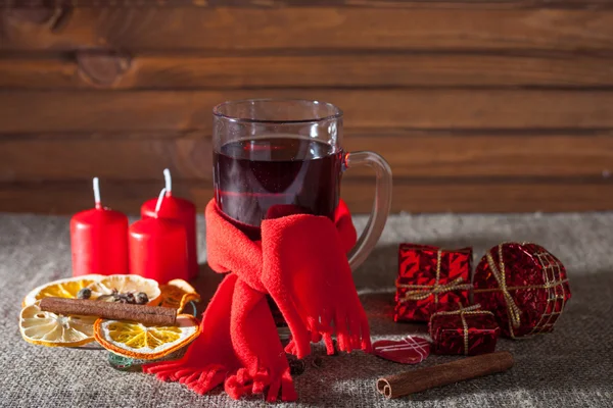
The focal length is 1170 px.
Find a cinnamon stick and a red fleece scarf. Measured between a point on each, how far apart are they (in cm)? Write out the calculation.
Cinnamon stick: pixel (443, 374), depth ≈ 67.6 cm
Red fleece scarf: pixel (248, 314), depth ≈ 70.1 cm
Difference in the image plane ≈ 11.8 cm
Depth difference = 70.1 − 67.6 = 2.5 cm
Total distance = √(difference in the image plane² + depth difference²) = √(11.8² + 2.5²) = 12.1 cm
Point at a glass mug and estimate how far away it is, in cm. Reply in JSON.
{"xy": [288, 164], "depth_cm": 69.7}
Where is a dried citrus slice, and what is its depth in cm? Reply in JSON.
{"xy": [145, 337], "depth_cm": 69.3}
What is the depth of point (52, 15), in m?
0.996
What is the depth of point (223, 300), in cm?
71.7
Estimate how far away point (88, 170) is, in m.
1.053
